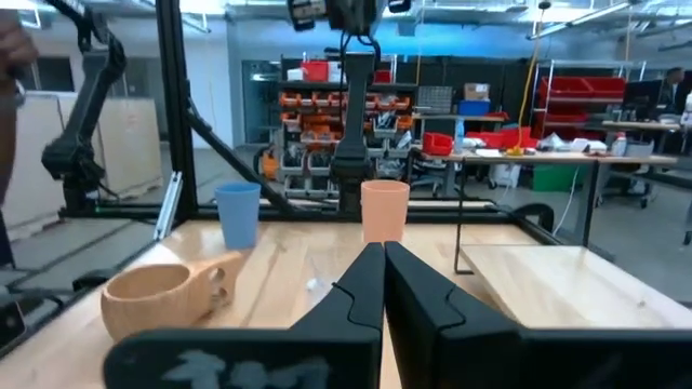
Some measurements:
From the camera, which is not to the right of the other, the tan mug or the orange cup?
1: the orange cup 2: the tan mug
2
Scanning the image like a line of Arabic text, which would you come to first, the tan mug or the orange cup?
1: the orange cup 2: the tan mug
1
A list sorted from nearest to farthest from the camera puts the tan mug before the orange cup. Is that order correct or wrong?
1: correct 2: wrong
1
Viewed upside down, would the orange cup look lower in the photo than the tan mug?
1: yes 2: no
1
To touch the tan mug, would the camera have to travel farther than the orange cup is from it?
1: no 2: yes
1
